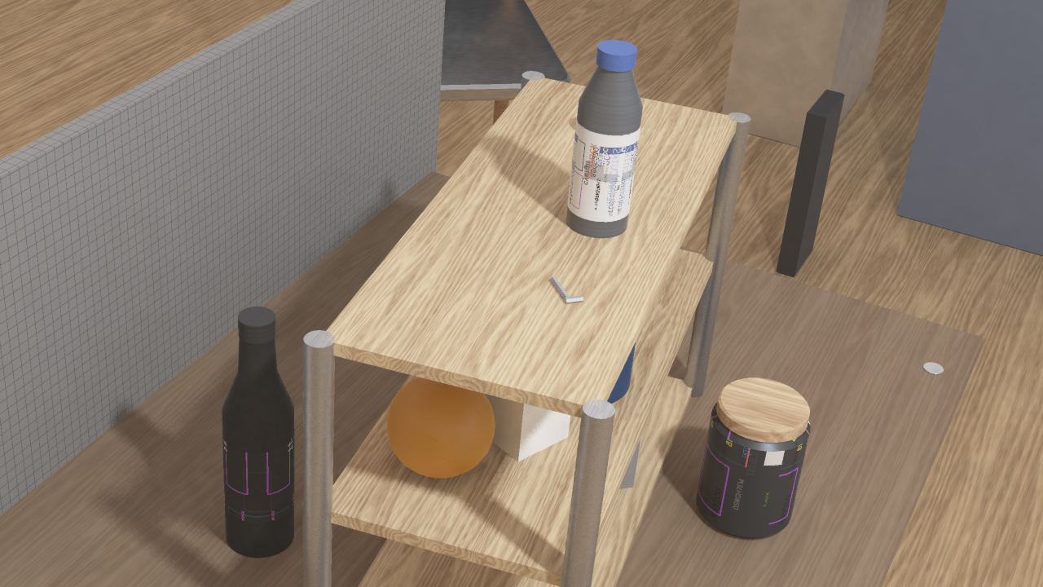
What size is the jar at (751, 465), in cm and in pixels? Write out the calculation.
True size ≈ 14.5 cm
Edge pixels: (738, 535), (769, 379)
Size in the image = √((769 − 738)² + (535 − 379)²) = 159 px
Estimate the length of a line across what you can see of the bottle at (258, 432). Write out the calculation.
True size ≈ 5.8 cm
Edge pixels: (222, 432), (293, 432)
Size in the image = 293 − 222 = 71 px
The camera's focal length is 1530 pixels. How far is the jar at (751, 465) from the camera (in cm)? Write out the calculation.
Depth = focal length × true size / size in the image = 1530 × 14.5 / 159 = 139.5 cm
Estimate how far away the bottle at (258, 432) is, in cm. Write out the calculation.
Depth = focal length × true size / size in the image = 1530 × 5.8 / 71 = 125.0 cm
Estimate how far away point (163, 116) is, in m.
1.398
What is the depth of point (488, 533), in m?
1.135
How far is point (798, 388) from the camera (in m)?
1.617
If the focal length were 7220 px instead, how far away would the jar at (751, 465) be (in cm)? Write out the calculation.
Depth = focal length × true size / size in the image = 7220 × 14.5 / 159 = 658.4 cm
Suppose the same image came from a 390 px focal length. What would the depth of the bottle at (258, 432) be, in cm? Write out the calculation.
Depth = focal length × true size / size in the image = 390 × 5.8 / 71 = 31.9 cm
